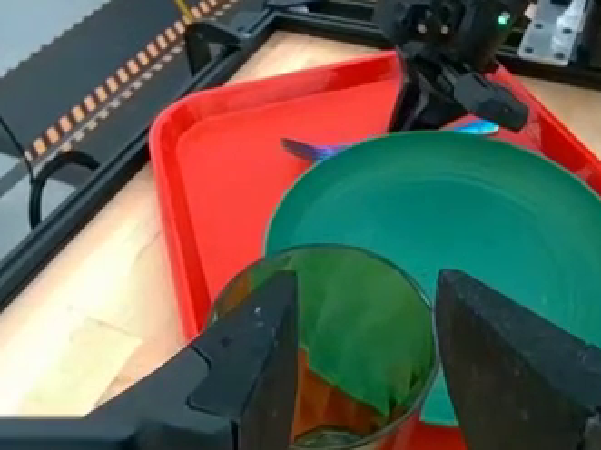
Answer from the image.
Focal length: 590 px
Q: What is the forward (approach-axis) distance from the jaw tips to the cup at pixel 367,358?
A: approx. 13.7 centimeters
